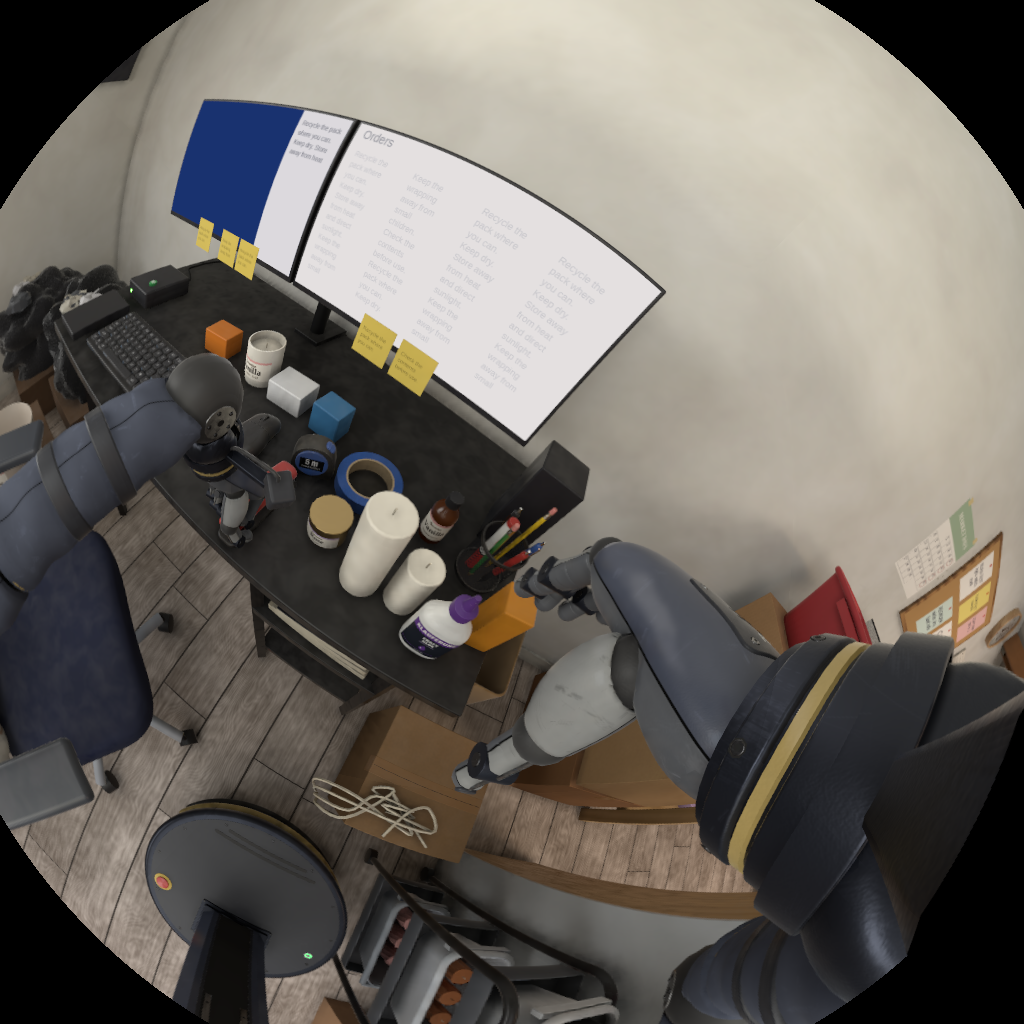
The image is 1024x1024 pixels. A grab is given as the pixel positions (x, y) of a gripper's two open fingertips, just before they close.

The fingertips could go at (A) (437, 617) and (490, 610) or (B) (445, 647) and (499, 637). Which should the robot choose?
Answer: A

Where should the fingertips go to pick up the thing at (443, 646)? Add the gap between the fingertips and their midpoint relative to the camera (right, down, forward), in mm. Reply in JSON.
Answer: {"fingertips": [[447, 588], [483, 627]], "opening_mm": 58, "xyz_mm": [-50, 104, 373]}

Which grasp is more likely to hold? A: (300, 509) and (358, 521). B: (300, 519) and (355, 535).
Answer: A

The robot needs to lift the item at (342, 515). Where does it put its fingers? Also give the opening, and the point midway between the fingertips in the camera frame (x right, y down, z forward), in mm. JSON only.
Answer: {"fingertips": [[298, 528], [357, 529]], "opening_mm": 89, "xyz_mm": [-259, 24, 461]}

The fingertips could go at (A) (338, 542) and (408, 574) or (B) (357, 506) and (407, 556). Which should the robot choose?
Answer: B

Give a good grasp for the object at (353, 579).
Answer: [[354, 509], [416, 545]]

